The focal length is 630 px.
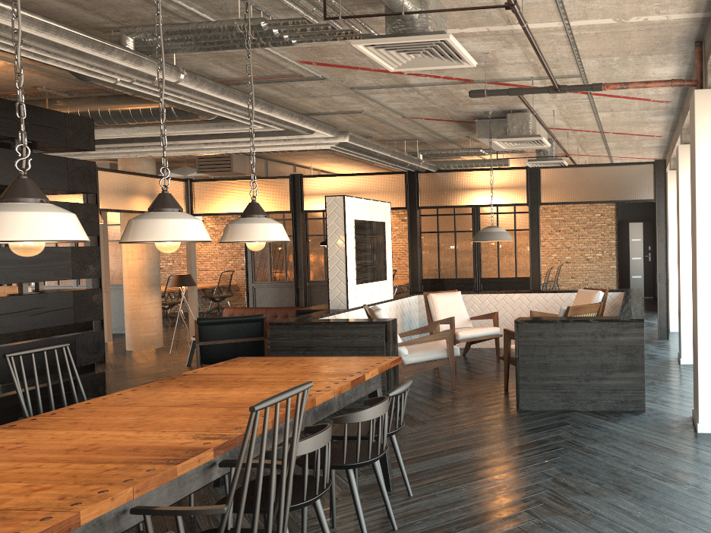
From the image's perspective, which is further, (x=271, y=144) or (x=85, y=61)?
(x=271, y=144)

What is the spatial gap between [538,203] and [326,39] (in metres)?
5.82

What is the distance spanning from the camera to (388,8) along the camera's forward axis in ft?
13.1

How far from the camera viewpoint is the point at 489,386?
263 inches

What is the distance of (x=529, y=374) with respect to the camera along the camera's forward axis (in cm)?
552

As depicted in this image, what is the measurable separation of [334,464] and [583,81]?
174 inches

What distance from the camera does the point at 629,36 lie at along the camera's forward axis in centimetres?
448

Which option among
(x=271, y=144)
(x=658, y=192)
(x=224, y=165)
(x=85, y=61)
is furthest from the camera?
(x=224, y=165)

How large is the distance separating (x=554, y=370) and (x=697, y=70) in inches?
111

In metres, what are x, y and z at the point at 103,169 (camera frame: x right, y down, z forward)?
(-3.35, -1.36, 10.45)

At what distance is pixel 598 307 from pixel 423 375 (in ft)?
7.83

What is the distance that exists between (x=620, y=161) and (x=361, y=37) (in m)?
8.65

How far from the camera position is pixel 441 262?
11.3 meters

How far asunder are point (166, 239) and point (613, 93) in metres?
4.91

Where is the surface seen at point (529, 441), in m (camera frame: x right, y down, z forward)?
(1.28, 1.34, 4.67)

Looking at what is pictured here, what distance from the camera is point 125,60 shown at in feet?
15.1

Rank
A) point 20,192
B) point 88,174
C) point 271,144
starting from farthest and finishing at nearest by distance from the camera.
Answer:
point 271,144 → point 88,174 → point 20,192

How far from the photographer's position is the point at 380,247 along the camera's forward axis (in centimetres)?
839

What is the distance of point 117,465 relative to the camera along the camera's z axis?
8.26 ft

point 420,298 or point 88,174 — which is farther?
point 420,298

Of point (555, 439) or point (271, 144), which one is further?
point (271, 144)

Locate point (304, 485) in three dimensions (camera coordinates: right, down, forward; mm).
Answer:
(-189, 904, 2807)

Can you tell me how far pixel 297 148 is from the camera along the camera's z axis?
822 centimetres
